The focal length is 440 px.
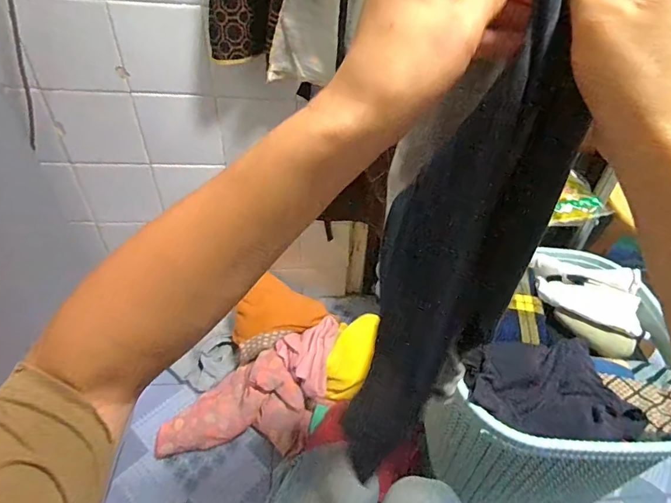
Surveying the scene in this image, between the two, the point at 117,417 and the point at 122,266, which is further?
the point at 117,417

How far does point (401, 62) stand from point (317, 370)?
2.565ft

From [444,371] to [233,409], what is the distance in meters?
0.604

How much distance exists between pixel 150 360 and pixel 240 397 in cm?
72.0

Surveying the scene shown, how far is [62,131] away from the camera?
0.852 meters

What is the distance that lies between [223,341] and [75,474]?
2.690ft

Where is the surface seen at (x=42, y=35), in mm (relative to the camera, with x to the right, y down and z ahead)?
(-468, -347, 737)

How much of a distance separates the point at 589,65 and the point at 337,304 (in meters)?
1.016

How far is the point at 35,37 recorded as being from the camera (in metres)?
0.735

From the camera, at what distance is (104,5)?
0.723m

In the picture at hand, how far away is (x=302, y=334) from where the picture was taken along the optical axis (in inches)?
38.50

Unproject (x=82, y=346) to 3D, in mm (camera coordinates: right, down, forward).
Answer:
(-132, 50, 240)

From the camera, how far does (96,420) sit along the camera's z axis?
247 mm

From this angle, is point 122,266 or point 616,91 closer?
point 616,91

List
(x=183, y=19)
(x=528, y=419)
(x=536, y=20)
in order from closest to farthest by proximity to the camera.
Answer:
(x=536, y=20) < (x=528, y=419) < (x=183, y=19)

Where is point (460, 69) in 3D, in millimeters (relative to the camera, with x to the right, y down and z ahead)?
(57, -82, 195)

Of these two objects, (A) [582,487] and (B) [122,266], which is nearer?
(B) [122,266]

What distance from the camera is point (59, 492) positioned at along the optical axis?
21.9 cm

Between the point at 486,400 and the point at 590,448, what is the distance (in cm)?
14.1

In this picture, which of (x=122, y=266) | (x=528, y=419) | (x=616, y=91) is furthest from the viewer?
(x=528, y=419)

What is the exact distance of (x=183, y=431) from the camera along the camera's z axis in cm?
91.4

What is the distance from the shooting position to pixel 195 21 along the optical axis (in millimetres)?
751

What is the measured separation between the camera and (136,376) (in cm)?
26.7
